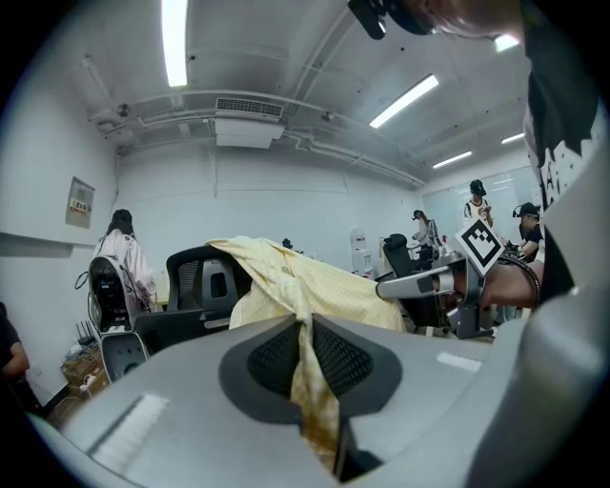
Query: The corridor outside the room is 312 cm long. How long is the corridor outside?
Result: 312 cm
Query: is the black chair at column 186, row 276 more distant from the lens than the point at column 204, row 222
True or false?
Result: False.
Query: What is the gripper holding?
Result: It is holding a piece of yellow patterned cloth.
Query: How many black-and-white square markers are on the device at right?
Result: One
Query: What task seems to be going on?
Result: Handling or folding a cloth
